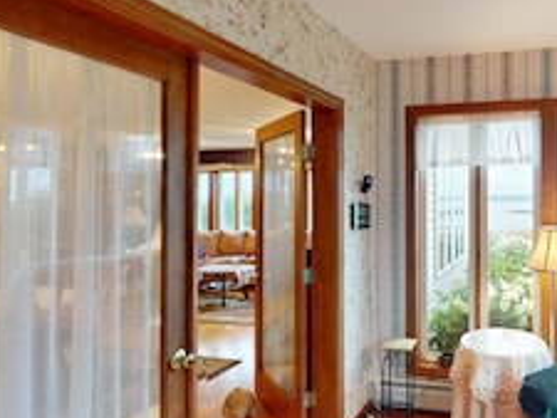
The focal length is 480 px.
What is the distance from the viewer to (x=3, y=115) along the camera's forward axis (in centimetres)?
146

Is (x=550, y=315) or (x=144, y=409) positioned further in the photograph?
(x=550, y=315)

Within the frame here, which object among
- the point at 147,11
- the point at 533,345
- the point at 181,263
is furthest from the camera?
the point at 533,345

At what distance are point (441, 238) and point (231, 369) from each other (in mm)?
2213

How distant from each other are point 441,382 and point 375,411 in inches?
18.8

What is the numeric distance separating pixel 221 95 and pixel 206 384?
2.36m

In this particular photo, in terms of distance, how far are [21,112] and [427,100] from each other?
2.26 m

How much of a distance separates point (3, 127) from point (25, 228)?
255 millimetres

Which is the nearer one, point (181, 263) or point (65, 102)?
point (65, 102)

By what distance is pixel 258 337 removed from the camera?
3520mm

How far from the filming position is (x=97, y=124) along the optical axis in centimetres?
167

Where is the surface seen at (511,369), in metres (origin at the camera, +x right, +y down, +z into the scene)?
(1.19, 0.83, 2.19)

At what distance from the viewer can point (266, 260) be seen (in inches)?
134

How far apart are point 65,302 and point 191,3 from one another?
983 mm

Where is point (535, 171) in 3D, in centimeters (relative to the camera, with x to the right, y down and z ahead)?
(167, -24, 270)

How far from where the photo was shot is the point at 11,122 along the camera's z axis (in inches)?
58.0

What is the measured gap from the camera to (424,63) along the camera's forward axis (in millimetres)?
3017

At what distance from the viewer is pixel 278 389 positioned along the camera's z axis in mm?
3175

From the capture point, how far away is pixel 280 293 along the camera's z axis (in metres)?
3.13

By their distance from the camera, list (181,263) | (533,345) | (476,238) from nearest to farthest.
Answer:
(181,263)
(533,345)
(476,238)

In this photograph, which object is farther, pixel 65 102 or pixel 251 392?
pixel 251 392

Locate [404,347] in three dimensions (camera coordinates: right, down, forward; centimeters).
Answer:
(82, 85, 286)

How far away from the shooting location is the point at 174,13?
1.68 metres
